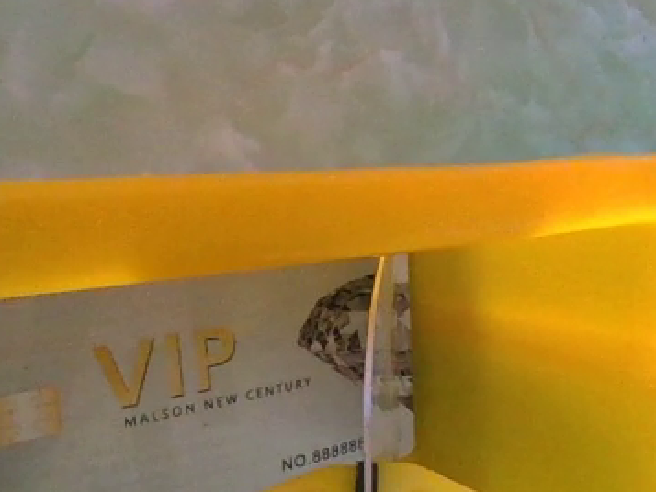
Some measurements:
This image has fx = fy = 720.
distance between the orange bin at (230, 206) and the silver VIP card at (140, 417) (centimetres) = 7.5
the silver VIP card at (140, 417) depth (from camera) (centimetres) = 13.5
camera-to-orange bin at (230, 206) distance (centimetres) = 7.4
